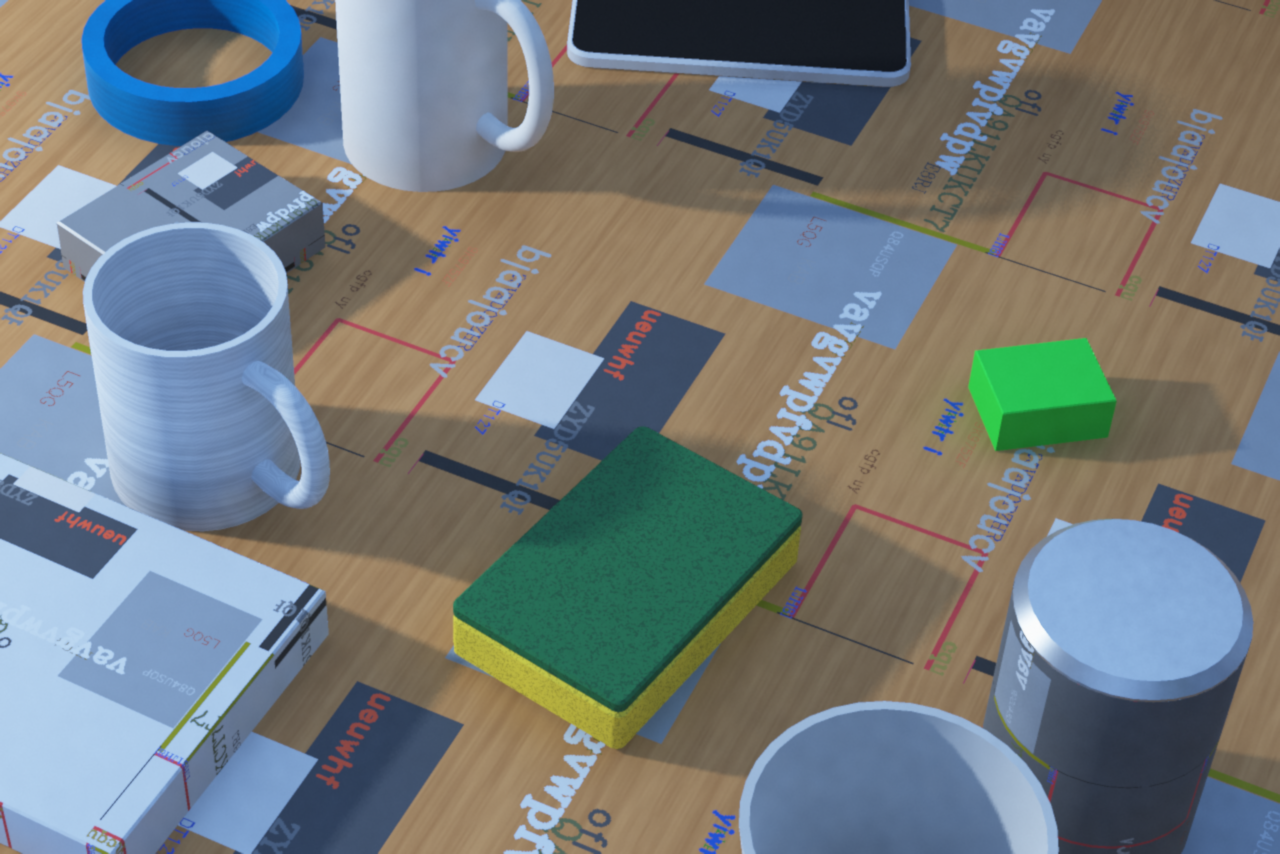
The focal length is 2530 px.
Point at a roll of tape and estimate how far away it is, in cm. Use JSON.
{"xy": [200, 105], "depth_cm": 107.6}
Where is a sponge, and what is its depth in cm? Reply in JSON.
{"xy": [627, 585], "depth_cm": 88.6}
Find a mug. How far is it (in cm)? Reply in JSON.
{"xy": [436, 88], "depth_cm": 103.7}
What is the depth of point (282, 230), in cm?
101.7
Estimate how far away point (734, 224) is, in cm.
106.8
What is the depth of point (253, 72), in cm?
109.0
